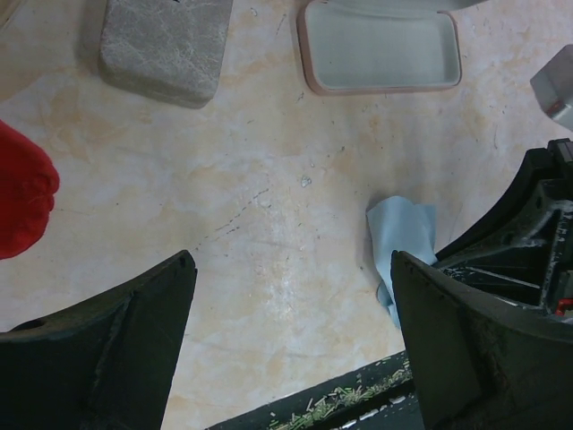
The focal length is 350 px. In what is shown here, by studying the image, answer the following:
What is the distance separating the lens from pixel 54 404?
65 mm

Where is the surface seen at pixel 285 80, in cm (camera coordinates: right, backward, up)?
(-0.5, -26.6, 10.3)

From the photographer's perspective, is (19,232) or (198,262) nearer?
(19,232)

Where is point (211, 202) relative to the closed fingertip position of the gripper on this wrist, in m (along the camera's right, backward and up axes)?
(-0.056, -0.094, 0.029)

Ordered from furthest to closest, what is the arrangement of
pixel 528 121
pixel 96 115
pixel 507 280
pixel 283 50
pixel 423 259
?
pixel 528 121 → pixel 423 259 → pixel 283 50 → pixel 507 280 → pixel 96 115

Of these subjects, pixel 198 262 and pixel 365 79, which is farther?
pixel 365 79

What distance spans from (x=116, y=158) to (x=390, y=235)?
0.22 meters

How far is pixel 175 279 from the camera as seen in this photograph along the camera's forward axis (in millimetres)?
125

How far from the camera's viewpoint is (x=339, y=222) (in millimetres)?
289

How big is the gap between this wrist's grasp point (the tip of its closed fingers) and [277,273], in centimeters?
12.0

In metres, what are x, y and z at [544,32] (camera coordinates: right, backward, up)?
(0.298, -0.406, 0.214)

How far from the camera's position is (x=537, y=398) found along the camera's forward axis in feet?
0.20

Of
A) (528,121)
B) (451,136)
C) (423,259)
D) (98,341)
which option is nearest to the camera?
(98,341)

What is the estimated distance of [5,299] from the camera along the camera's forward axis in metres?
0.20

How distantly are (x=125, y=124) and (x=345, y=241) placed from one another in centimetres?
18.3

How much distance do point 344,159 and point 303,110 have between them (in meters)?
0.05

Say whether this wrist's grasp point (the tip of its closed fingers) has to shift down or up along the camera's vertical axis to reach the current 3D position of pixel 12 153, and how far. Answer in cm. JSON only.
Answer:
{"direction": "up", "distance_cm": 3.5}

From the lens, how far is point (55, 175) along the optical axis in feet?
0.31

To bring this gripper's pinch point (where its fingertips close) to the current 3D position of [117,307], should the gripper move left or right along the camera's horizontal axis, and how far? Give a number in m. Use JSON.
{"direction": "left", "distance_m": 0.045}

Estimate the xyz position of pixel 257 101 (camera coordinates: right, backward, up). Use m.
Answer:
(-0.025, -0.257, 0.084)

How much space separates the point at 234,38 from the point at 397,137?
0.528 ft

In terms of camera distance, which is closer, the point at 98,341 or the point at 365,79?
the point at 98,341

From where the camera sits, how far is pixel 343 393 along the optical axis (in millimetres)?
313

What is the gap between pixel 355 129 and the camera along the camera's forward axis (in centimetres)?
29.4

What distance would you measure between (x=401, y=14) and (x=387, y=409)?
356mm

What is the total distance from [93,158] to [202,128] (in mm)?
71

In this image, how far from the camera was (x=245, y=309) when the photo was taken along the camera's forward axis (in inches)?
10.05
